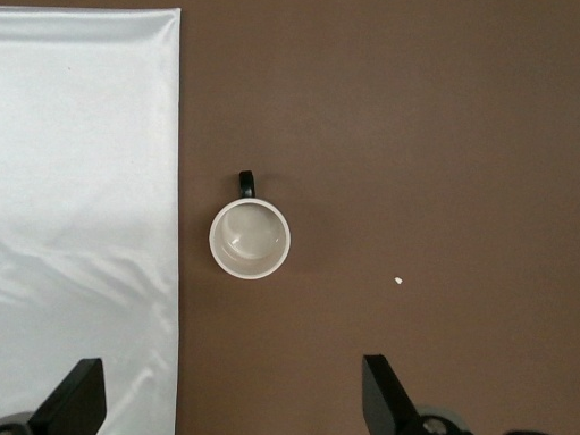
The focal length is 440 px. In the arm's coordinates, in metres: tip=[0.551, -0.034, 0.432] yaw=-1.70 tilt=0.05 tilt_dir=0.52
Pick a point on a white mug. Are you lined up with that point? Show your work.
White mug: at (252, 239)
Where the gripper would land: (263, 223)
Error right in the picture ≈ -0.015 m
Error up in the picture ≈ -0.021 m
Picture right, in the arm's axes = (cos(yaw), sin(yaw)) = (cos(-1.70), sin(-1.70)) = (-0.129, -0.992)
Picture up, in the arm's axes = (-sin(yaw), cos(yaw)) = (0.992, -0.129)
Move = error right × picture right + error up × picture up = -0.015 × (-0.129, -0.992) + (-0.021) × (0.992, -0.129) = (-0.019, 0.018) m
New position = tip + move = (0.551, -0.034) + (-0.019, 0.018) = (0.532, -0.016) m
Distance to move = √((-0.019)² + 0.018²) = 0.026 m
Lined up (within 0.02 m)? 0.026 ≥ 0.02, so no
